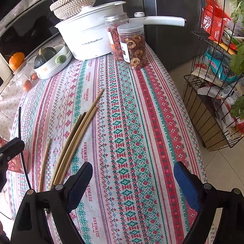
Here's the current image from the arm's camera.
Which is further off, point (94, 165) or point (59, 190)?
point (94, 165)
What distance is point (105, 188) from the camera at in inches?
approximately 6.5 inches
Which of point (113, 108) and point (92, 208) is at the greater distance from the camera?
point (113, 108)
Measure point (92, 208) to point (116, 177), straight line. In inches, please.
approximately 2.9 inches
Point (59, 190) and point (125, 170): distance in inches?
approximately 4.9 inches
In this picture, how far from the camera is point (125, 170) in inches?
approximately 6.8 inches
